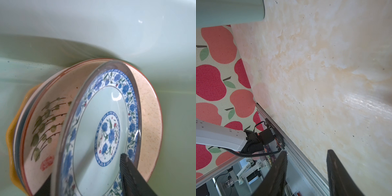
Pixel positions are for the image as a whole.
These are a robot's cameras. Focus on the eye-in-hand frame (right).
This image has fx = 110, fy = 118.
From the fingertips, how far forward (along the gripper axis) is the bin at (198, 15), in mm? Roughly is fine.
141
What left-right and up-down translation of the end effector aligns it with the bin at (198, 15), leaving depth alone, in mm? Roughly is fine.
164 to the left, 112 up
